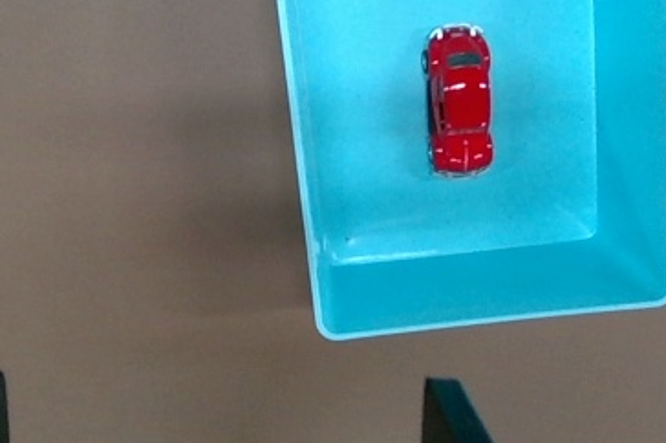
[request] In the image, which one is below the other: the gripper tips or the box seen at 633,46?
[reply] the gripper tips
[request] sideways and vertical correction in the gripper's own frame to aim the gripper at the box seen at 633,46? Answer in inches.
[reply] right 10.1 inches; up 3.3 inches
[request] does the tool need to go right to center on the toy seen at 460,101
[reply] yes
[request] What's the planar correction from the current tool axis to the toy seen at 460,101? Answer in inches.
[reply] right 5.9 inches; up 1.8 inches
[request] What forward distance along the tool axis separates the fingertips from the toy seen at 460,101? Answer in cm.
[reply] ~34.6 centimetres
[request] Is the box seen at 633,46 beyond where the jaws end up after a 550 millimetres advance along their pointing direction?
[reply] no
